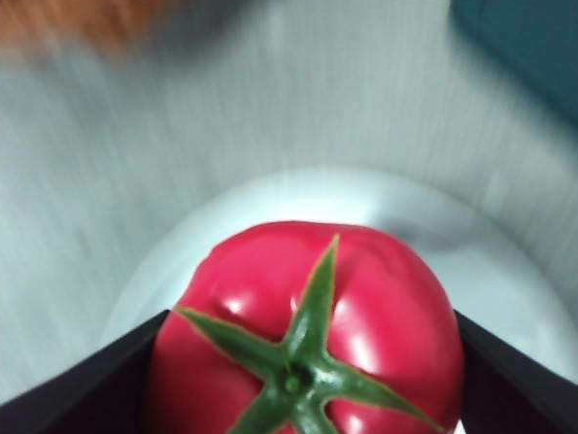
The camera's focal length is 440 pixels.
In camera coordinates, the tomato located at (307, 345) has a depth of 0.087 m.
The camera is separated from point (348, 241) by 0.097 m.
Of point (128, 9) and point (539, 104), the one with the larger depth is point (128, 9).
